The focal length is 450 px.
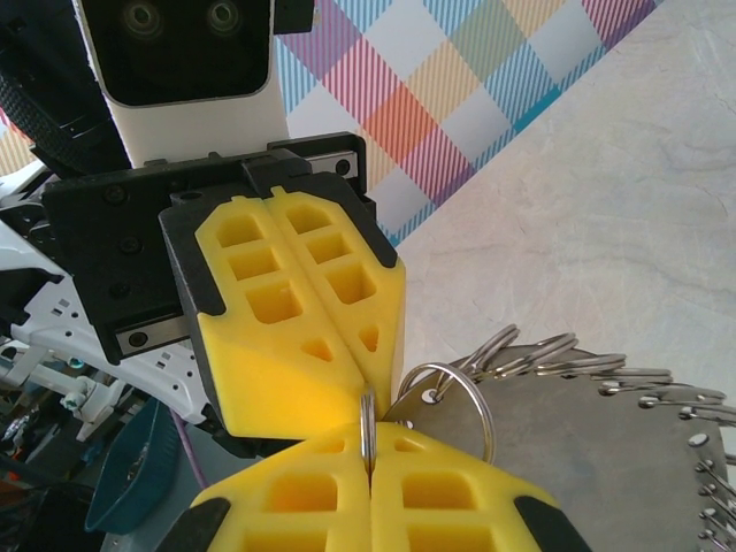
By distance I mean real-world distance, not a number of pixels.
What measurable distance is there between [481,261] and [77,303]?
1.417 feet

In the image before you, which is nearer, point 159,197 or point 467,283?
point 159,197

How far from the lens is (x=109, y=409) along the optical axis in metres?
1.271

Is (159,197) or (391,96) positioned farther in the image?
(391,96)

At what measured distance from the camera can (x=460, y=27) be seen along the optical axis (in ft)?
2.109

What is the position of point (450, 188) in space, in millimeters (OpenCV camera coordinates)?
(147, -150, 759)

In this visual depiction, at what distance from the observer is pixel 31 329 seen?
1.340ft

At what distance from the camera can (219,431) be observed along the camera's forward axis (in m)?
0.472

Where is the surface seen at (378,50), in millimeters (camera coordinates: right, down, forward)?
(23, -323, 639)

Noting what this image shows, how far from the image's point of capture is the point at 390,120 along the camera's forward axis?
2.257ft

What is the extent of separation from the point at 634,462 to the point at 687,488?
20 mm

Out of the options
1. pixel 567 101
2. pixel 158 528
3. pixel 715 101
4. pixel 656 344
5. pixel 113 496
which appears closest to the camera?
pixel 656 344

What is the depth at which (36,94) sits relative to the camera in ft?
0.545

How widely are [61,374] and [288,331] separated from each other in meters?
1.443

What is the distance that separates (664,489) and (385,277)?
4.11 inches

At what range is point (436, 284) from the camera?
58.1 cm

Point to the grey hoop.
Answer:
[489, 424]

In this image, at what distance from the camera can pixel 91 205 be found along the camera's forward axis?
0.387ft
